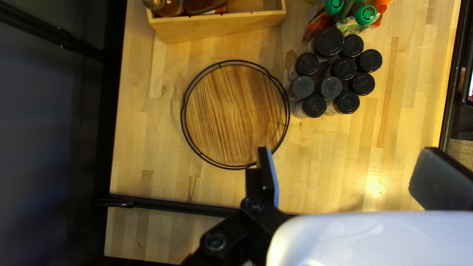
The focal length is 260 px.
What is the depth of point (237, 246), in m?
0.096
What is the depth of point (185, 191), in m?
0.623
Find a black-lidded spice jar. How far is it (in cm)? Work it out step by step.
Pixel: (311, 106)
Edge pixels: (309, 97), (310, 117)
Size in the image = √((310 − 309)² + (117 − 97)²) = 20 px
Real size ≈ 3.9 cm
Depth = focal length × real size / size in the image = 260 × 3.9 / 20 = 50.7 cm
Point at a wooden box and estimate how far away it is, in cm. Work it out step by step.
Pixel: (253, 15)
Edge pixels: (152, 27), (285, 12)
Size in the image = √((285 − 152)² + (27 − 12)²) = 134 px
Real size ≈ 26.9 cm
Depth = focal length × real size / size in the image = 260 × 26.9 / 134 = 52.2 cm
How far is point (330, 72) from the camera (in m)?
0.501
